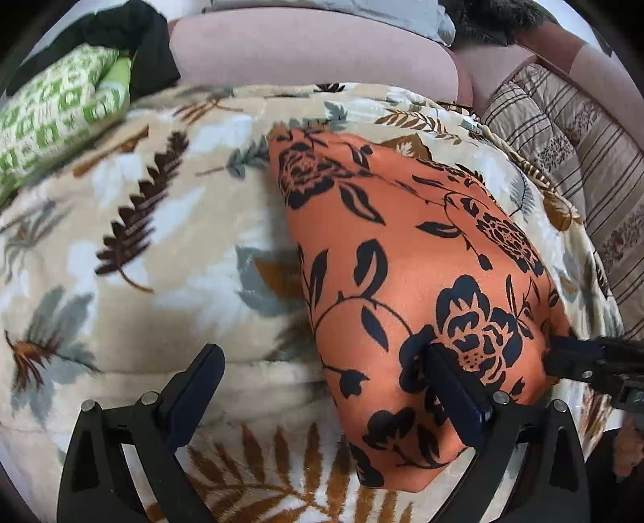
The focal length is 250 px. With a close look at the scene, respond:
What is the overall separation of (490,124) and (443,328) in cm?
63.6

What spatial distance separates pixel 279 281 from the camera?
0.170 metres

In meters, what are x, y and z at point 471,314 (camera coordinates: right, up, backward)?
(0.071, -0.017, -0.101)

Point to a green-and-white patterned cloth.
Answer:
(60,108)

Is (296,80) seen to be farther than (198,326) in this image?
Yes

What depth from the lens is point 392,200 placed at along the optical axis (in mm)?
132

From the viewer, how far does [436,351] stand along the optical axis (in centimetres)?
8.8

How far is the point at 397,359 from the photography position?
9.3cm

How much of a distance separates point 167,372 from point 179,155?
223 millimetres

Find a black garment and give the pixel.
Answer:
(133, 36)

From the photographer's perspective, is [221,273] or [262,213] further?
[262,213]

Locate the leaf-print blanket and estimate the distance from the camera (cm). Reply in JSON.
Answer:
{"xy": [160, 250], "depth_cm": 16.5}

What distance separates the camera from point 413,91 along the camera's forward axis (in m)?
0.390

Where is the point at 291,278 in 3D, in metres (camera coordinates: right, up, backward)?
(-0.021, -0.001, -0.173)

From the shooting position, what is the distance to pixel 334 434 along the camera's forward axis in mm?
120

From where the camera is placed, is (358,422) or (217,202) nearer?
(358,422)

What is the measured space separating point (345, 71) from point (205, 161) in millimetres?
332

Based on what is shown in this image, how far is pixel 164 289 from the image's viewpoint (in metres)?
0.150

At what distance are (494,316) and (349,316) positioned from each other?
77mm

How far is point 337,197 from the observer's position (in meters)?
0.133
